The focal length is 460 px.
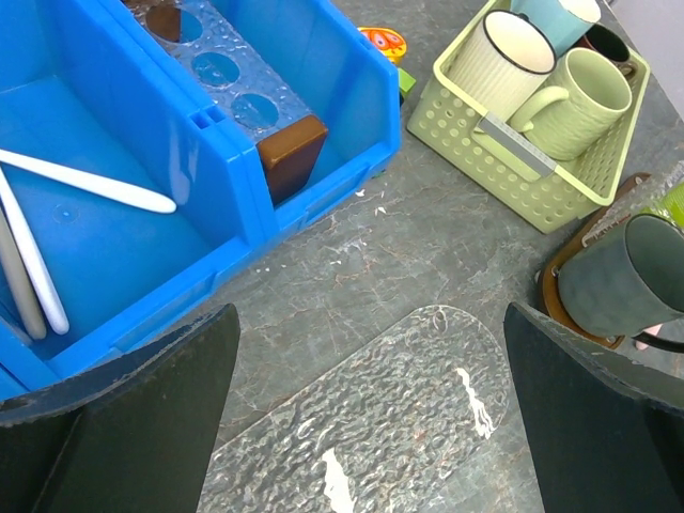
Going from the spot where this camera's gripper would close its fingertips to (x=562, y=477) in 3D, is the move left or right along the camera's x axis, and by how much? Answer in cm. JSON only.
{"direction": "right", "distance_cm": 4.1}

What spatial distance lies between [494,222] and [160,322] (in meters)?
0.329

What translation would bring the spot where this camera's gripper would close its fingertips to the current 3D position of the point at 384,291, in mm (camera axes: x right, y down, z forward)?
(27, 11, 245)

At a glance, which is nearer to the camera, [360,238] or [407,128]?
[360,238]

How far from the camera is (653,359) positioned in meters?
0.457

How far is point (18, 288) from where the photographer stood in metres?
0.295

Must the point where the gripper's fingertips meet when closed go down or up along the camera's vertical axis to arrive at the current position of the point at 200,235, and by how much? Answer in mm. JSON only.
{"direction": "up", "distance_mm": 35}

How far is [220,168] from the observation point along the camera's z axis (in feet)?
0.909

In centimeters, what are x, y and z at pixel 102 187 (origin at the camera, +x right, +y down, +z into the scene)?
(-17.0, -4.9, 34.1)

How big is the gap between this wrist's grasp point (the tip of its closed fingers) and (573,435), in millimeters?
70

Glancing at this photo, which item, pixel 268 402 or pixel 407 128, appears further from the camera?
pixel 407 128

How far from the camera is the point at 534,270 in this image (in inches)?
17.97

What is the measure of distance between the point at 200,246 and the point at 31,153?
0.135 metres

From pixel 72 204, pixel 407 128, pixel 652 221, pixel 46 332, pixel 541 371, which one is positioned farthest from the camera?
pixel 407 128

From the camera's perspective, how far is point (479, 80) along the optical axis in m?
0.453

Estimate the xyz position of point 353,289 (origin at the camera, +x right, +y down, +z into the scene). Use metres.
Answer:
(0.010, 0.027, 0.386)

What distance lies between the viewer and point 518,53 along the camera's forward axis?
1.490 feet

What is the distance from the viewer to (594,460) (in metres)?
0.085

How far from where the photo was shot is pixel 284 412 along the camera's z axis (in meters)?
0.328

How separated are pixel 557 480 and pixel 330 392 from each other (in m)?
0.251

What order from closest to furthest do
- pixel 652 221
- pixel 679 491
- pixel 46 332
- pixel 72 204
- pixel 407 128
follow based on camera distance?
pixel 679 491 < pixel 46 332 < pixel 72 204 < pixel 652 221 < pixel 407 128

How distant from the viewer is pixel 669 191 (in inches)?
15.59

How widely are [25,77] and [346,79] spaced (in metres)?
0.243

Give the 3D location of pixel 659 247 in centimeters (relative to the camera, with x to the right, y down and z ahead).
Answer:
(28.0, -0.8, 38.4)

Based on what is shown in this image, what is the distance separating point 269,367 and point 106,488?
264mm

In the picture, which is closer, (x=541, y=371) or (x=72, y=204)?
(x=541, y=371)

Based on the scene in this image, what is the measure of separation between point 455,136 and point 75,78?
0.323 metres
